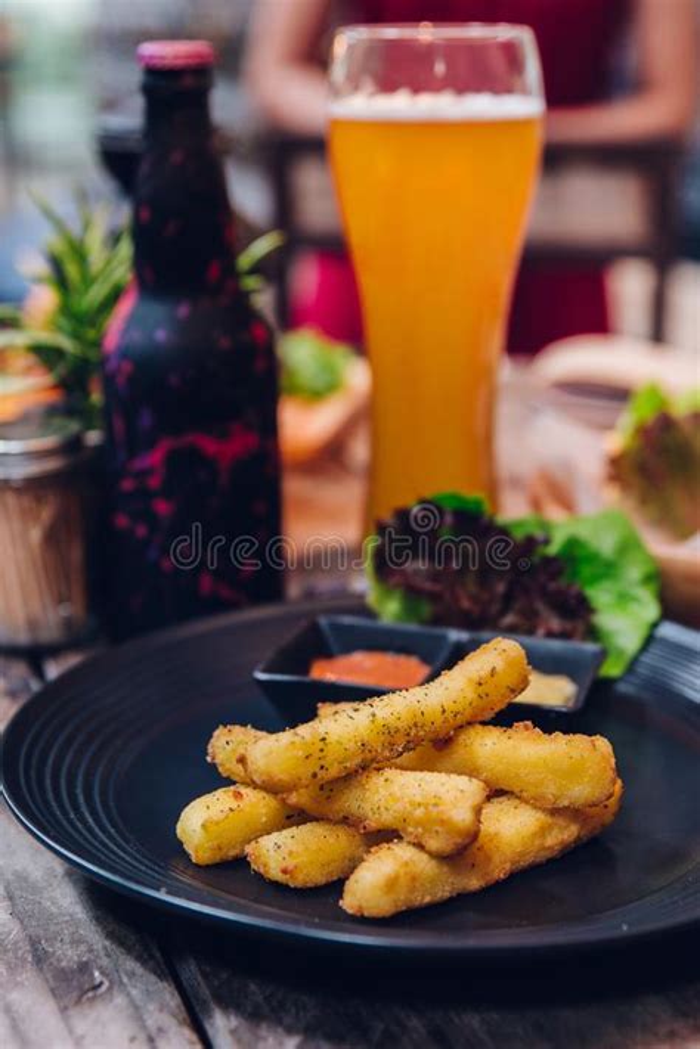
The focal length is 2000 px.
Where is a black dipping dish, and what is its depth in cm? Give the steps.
Pixel: (406, 642)
Endpoints: (256, 669), (601, 660)
Size in pixels = sqrt((601 - 256)^2 + (669 - 660)^2) = 345 px
True size ≈ 12.4 cm
Depth = focal length * true size / size in pixels = 2000 * 12.4 / 345 = 71.9 cm
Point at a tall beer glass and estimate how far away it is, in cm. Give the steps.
Pixel: (436, 236)
Endpoints: (431, 493), (436, 24)
Size in pixels = sqrt((436 - 431)^2 + (493 - 24)^2) = 469 px
True size ≈ 20.1 cm
Depth = focal length * true size / size in pixels = 2000 * 20.1 / 469 = 85.7 cm
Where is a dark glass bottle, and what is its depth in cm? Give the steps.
Pixel: (188, 378)
Endpoints: (179, 42), (188, 617)
Size in pixels = sqrt((188 - 179)^2 + (617 - 42)^2) = 575 px
True size ≈ 22.5 cm
Depth = focal length * true size / size in pixels = 2000 * 22.5 / 575 = 78.3 cm
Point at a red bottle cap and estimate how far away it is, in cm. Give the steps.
Pixel: (175, 53)
Endpoints: (136, 53), (214, 53)
Size in pixels = 214 - 136 = 78 px
True size ≈ 2.9 cm
Depth = focal length * true size / size in pixels = 2000 * 2.9 / 78 = 74.4 cm
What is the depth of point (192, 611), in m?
0.80
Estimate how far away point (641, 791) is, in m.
0.67
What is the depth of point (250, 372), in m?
0.79
